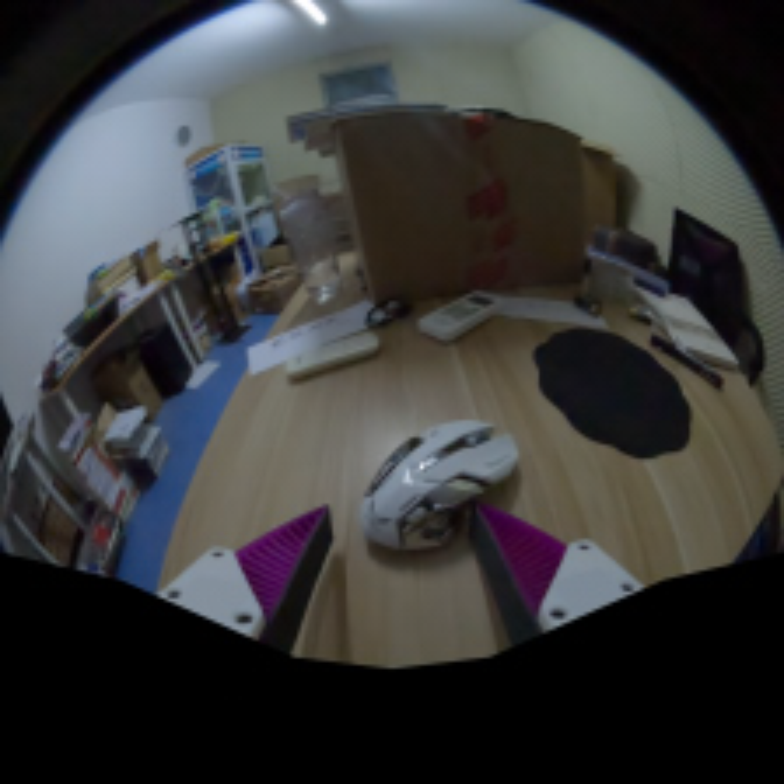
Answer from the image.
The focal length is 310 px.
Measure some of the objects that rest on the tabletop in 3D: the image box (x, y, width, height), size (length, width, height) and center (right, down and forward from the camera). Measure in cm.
1. white computer mouse: [360, 420, 158, 130], [11.0, 5.7, 4.7], [3.2, 6.3, 19.3] cm

